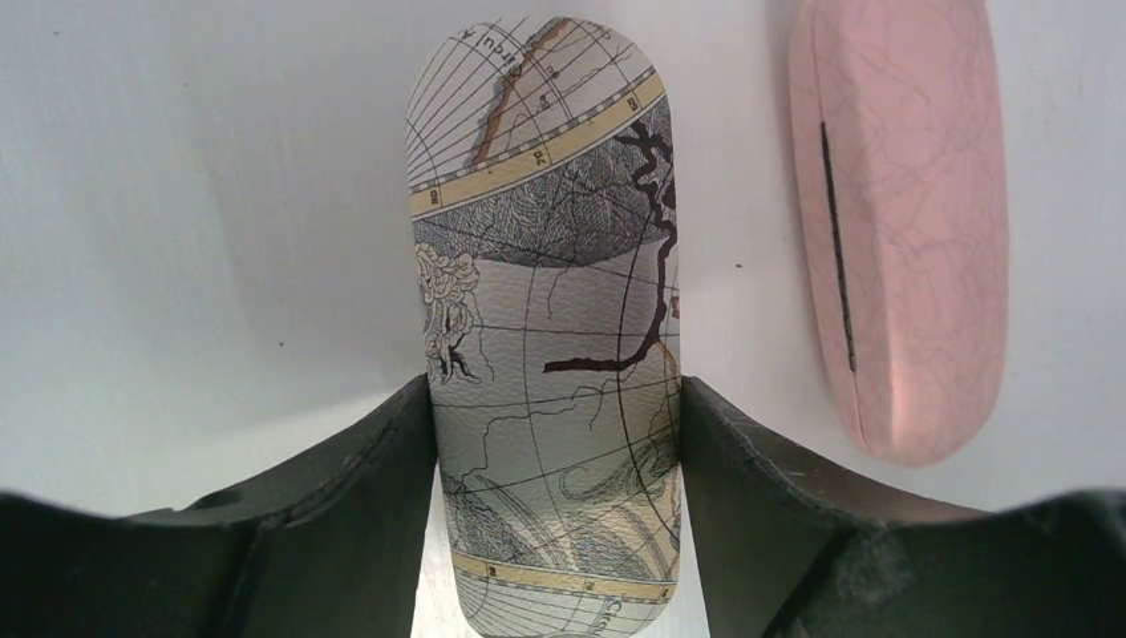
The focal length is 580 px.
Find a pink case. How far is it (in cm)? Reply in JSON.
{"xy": [892, 65], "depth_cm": 14.9}
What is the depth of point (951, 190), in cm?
15.8
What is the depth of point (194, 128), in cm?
12.9
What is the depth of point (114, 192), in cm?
12.6
